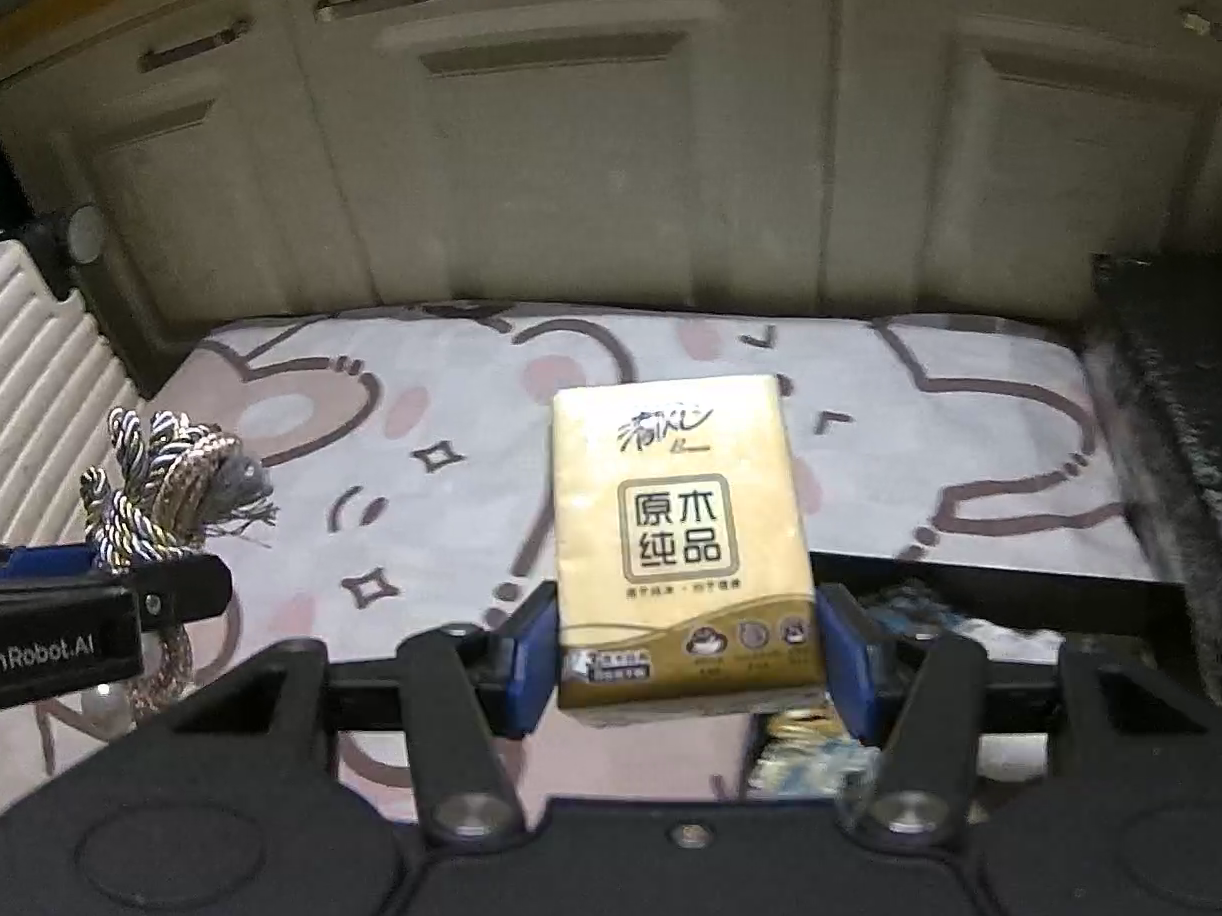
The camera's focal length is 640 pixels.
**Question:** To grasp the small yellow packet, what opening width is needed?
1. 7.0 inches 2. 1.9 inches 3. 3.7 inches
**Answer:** 2

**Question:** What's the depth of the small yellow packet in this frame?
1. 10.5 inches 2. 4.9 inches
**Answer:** 2

